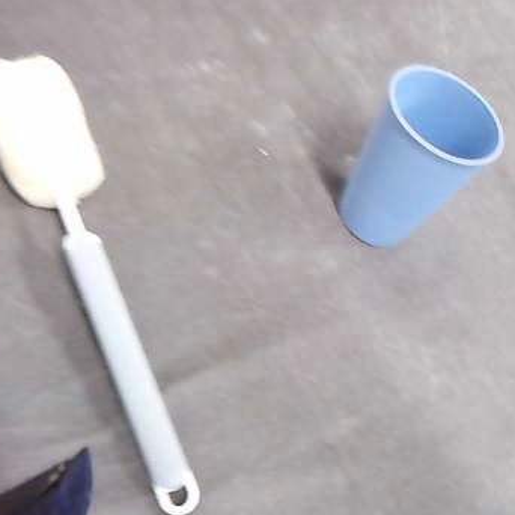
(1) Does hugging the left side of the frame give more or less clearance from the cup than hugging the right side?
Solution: more
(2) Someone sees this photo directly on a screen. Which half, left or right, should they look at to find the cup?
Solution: right
